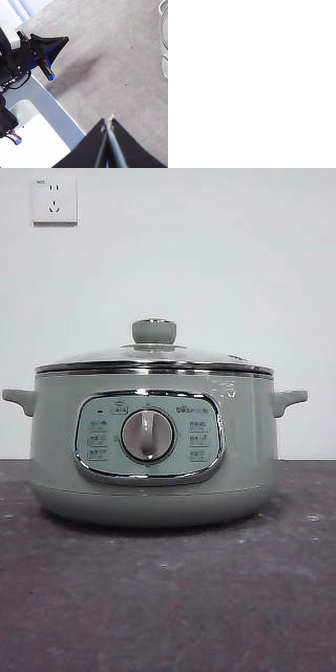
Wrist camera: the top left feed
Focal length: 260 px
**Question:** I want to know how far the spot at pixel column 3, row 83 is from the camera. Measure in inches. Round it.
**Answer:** about 21 inches

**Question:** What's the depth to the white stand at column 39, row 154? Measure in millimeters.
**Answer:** about 609 millimeters

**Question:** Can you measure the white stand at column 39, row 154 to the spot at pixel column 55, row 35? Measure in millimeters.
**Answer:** about 379 millimeters

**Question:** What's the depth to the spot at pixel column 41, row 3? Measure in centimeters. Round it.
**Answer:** about 159 centimeters

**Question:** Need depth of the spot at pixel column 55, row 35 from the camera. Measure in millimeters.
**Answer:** about 827 millimeters

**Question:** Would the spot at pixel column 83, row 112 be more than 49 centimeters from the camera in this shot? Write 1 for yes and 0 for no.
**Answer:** 1

